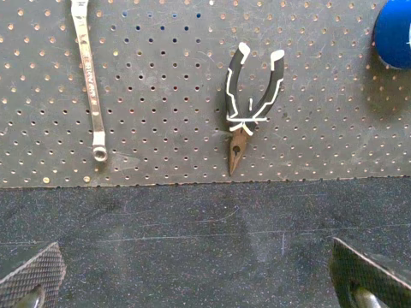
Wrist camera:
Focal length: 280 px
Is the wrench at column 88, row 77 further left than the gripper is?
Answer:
Yes
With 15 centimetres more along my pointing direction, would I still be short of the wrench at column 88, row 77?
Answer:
Yes
